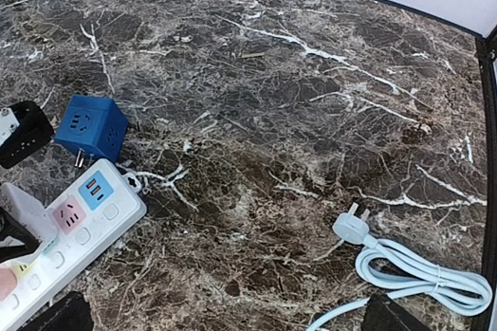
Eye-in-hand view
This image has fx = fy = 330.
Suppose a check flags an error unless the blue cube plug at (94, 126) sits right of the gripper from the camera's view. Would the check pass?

No

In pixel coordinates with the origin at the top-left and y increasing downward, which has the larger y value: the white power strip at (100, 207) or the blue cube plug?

The white power strip

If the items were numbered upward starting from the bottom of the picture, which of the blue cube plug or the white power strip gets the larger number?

The blue cube plug

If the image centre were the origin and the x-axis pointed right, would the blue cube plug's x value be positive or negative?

Negative

